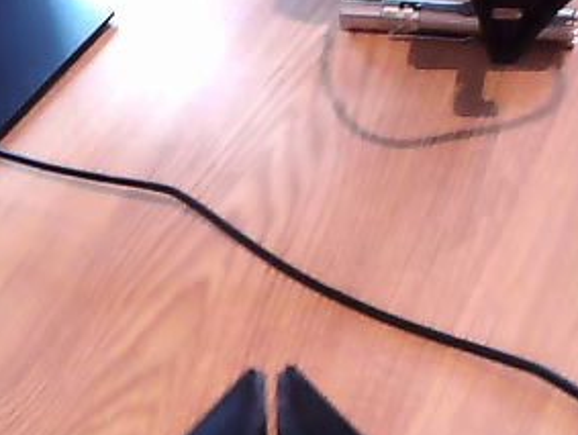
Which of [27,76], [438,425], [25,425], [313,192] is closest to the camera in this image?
[438,425]

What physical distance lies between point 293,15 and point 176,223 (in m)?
0.134

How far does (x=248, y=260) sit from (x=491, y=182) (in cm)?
10.8

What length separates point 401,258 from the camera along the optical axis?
0.383 metres

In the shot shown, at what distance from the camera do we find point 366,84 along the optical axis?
0.440 meters

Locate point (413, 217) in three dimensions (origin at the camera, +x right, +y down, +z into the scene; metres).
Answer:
(0.053, 0.000, 0.393)

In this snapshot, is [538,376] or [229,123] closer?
[538,376]

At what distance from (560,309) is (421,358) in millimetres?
56

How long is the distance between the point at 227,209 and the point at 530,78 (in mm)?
149

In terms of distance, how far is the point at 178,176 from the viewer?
431 millimetres

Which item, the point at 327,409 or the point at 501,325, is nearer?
the point at 327,409

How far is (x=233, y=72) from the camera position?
46.2 centimetres

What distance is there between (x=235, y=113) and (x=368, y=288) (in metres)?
0.120

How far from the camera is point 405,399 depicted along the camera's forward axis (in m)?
0.350

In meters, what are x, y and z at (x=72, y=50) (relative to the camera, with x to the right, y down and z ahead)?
(-0.115, -0.090, 0.486)

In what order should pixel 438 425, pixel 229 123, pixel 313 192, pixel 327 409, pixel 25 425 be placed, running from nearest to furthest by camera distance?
pixel 327 409 → pixel 438 425 → pixel 25 425 → pixel 313 192 → pixel 229 123

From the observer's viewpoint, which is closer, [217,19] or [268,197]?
[268,197]

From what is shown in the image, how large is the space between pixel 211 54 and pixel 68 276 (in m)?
0.140

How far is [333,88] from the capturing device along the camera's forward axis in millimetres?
442

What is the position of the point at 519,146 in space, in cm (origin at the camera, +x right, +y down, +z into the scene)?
(9.9, -3.1, 40.2)

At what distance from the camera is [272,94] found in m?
0.448

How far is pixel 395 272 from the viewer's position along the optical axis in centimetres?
38.0

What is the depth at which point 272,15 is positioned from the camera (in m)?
0.479
